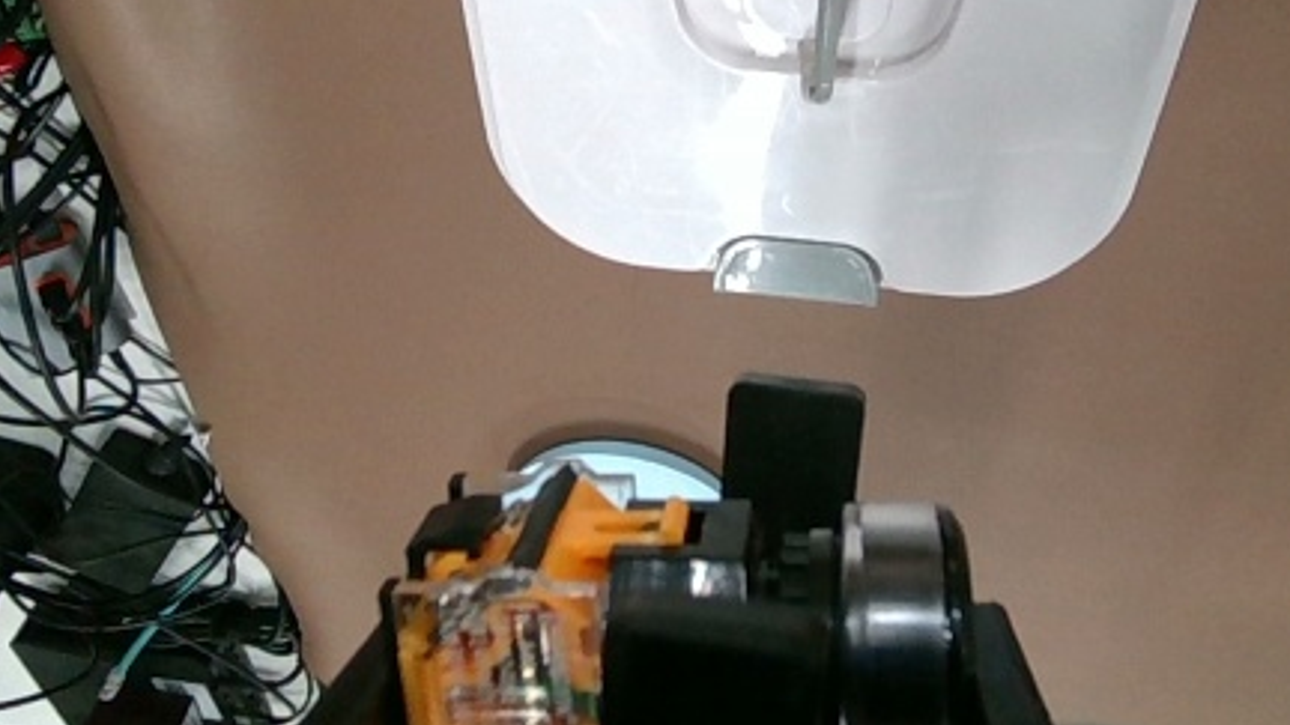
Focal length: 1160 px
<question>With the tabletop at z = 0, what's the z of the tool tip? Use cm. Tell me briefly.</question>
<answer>The tool tip's height over the tabletop is 39.9 cm.</answer>
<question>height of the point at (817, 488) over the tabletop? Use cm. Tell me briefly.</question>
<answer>Measured up from the tabletop, the point at (817, 488) is at 32.3 cm.</answer>
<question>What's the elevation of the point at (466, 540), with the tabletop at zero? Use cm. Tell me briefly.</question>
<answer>Relative to the tabletop, the height of the point at (466, 540) is 40.4 cm.</answer>
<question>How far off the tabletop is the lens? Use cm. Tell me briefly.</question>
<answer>The camera is 48.1 cm above the tabletop.</answer>
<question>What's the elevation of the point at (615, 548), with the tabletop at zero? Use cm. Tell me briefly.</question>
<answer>Relative to the tabletop, the height of the point at (615, 548) is 40.4 cm.</answer>
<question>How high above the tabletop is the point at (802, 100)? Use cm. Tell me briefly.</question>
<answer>Relative to the tabletop, the height of the point at (802, 100) is 15.2 cm.</answer>
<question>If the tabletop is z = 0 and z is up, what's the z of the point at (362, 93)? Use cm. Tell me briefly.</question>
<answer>Measured up from the tabletop, the point at (362, 93) is at 0.0 cm.</answer>
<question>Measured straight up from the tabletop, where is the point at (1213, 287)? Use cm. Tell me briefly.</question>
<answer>The point at (1213, 287) is 0.0 cm above the tabletop.</answer>
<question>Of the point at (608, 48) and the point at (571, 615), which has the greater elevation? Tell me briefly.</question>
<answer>The one that's higher is the point at (571, 615).</answer>
